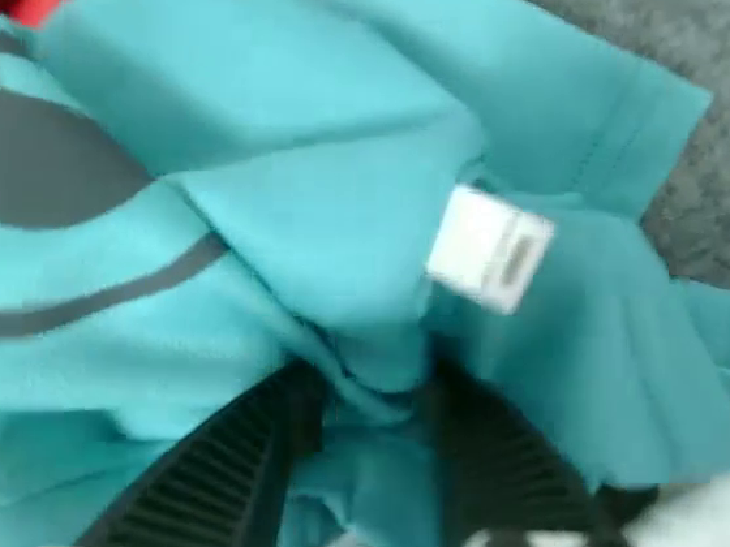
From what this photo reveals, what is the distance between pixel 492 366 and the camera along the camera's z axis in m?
0.124

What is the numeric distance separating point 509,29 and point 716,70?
0.071 m

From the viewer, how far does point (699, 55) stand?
0.537ft

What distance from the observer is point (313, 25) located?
110 millimetres

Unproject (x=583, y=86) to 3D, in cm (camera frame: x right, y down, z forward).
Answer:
(4.9, -4.2, 13.3)

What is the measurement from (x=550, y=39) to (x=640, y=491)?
10.6 cm

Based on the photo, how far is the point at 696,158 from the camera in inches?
6.43

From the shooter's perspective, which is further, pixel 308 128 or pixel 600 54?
pixel 600 54

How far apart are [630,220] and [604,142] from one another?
0.060 ft

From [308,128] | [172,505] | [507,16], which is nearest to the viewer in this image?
[172,505]

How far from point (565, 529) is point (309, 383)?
0.183 ft

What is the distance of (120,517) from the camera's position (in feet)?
0.272

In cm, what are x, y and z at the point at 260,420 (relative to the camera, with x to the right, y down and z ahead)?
(-1.9, 2.7, 10.7)

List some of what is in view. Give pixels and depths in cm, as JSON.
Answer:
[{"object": "teal shirt", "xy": [266, 119], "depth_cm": 10.8}]

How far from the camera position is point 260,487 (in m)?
0.093

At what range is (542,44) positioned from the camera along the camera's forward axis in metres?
0.132

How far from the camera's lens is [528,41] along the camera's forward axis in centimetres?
13.2
